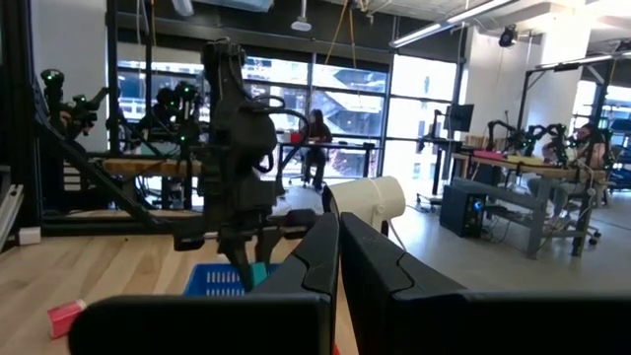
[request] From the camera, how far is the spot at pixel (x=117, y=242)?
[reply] 65 centimeters
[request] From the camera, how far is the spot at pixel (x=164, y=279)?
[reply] 52 centimeters
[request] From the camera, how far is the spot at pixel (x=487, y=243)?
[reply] 311 centimeters
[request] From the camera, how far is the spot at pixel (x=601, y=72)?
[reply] 358 centimeters
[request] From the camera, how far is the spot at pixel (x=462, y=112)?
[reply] 356 centimeters
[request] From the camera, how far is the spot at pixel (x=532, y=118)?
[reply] 386 centimeters
